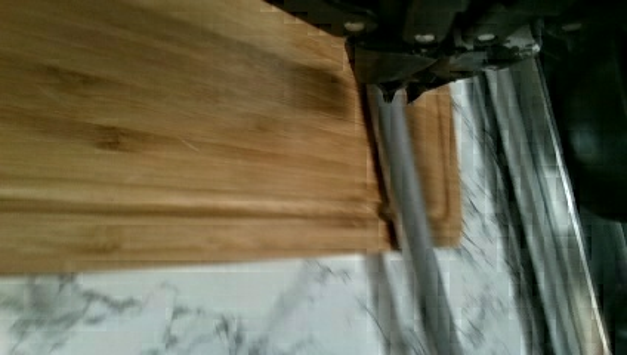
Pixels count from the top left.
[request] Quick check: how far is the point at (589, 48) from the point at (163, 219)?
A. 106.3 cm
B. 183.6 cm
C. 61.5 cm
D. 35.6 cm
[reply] D. 35.6 cm
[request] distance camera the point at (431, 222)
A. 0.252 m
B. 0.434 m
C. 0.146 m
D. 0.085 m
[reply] A. 0.252 m
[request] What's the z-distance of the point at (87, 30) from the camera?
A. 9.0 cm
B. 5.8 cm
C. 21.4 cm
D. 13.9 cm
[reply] D. 13.9 cm
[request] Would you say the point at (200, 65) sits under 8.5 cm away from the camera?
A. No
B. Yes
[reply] A. No
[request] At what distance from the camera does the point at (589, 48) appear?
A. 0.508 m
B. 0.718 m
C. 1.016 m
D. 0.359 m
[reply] D. 0.359 m
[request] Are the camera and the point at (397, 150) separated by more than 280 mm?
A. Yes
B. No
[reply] B. No
